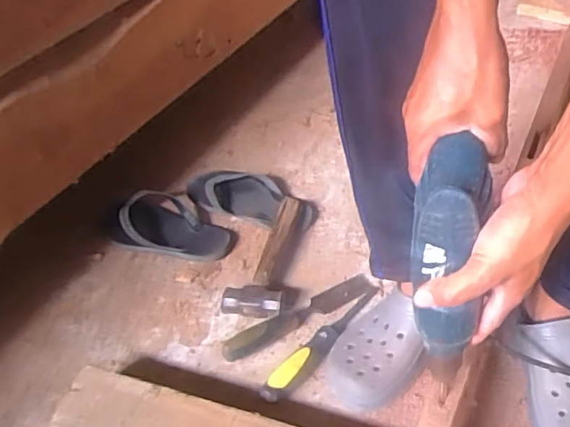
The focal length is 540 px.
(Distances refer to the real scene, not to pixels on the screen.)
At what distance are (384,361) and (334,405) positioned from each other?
0.092 metres

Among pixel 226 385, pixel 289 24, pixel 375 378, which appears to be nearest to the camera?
pixel 375 378

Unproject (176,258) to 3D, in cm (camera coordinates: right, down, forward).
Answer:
(-17.1, 8.3, 95.5)

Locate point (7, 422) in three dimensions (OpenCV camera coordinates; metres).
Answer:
(-0.360, 0.284, 0.778)

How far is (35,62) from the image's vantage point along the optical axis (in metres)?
0.833

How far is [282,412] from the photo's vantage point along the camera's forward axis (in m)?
0.665

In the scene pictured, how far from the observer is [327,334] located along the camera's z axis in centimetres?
74.7

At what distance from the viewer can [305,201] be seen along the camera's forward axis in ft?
3.241

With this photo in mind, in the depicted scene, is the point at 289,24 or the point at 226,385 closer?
the point at 226,385

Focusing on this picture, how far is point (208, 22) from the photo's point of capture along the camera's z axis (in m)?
1.091

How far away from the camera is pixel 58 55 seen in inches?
33.89

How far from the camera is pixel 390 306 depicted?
699 mm

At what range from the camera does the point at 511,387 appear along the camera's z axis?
0.643 meters

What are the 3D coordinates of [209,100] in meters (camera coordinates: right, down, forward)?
(-0.153, -0.240, 1.307)

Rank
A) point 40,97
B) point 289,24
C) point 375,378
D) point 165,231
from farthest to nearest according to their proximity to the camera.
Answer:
point 289,24 > point 165,231 > point 40,97 > point 375,378

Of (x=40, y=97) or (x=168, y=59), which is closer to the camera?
(x=40, y=97)

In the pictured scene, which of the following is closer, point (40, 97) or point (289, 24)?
point (40, 97)

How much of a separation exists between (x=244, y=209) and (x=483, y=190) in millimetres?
661

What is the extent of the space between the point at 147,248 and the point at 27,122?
0.244 metres

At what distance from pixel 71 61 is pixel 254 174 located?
344 mm

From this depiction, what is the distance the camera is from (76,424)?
0.698 m

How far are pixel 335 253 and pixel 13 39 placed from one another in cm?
51.2

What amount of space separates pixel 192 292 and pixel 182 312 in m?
0.039
